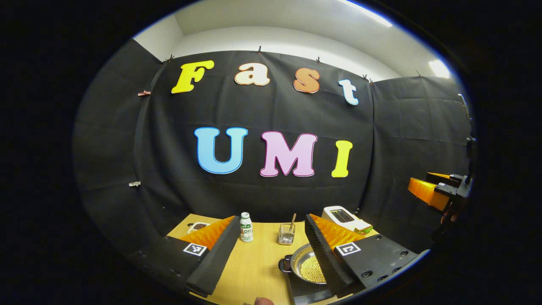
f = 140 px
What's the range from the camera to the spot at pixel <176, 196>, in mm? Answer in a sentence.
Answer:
Looking through the camera, the spot at pixel <176, 196> is about 753 millimetres away.
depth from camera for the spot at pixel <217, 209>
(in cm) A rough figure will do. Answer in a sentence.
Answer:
Relative to the camera, the spot at pixel <217, 209> sits at a depth of 79 centimetres.
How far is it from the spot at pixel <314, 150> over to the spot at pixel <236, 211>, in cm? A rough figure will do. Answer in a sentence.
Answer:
Between the spot at pixel <314, 150> and the spot at pixel <236, 211>, the distance is 68 centimetres.
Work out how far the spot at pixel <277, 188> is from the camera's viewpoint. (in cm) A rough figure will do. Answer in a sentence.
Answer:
The range from the camera to the spot at pixel <277, 188> is 82 centimetres.
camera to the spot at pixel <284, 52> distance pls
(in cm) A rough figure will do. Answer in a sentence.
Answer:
Along the camera's viewing axis, the spot at pixel <284, 52> is 79 centimetres out.
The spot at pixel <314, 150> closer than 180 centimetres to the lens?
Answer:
yes
